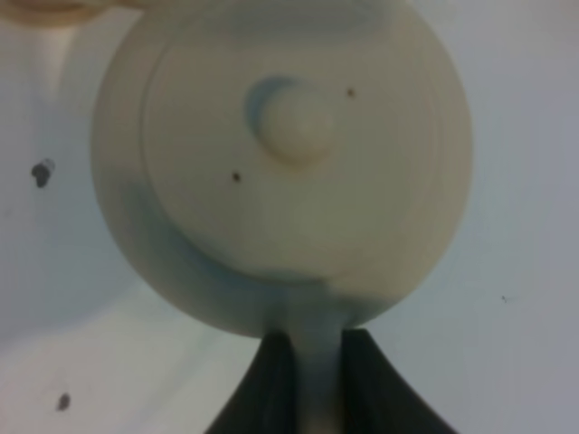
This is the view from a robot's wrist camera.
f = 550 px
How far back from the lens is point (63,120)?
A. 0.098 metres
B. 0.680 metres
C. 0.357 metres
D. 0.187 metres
D

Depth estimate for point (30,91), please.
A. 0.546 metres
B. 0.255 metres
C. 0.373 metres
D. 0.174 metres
D

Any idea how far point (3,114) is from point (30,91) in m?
0.011 metres

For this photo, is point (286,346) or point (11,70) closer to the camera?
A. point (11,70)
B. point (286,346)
B

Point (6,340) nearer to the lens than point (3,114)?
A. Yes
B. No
B

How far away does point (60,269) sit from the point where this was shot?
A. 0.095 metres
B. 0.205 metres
B

